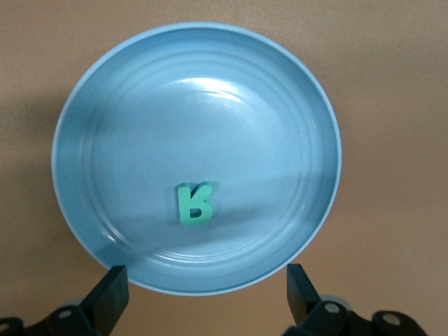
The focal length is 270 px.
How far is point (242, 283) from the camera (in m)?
0.22
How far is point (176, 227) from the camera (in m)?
0.22
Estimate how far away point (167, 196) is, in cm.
20.7
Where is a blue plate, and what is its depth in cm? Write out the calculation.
Pixel: (190, 104)
Edges: (52, 158), (340, 158)
Span in pixels = 340 - 52 = 288 px
Physical span ≈ 19.2 cm
Depth = focal length * physical span / span in pixels = 270 * 19.2 / 288 = 18.0 cm
